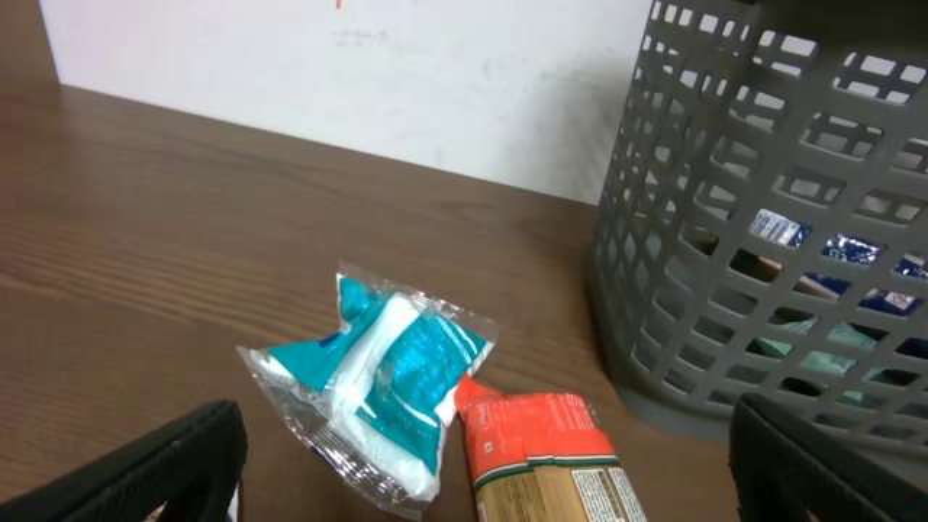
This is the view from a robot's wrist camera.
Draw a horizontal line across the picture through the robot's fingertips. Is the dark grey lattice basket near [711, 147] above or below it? Above
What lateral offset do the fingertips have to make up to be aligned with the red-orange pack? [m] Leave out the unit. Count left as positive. -0.041
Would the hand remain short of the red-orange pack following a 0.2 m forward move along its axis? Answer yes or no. No
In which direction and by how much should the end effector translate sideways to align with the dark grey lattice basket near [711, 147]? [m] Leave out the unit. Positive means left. -0.121
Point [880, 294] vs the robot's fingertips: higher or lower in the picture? Higher
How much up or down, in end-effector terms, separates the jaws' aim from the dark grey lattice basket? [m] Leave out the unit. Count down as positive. -0.021
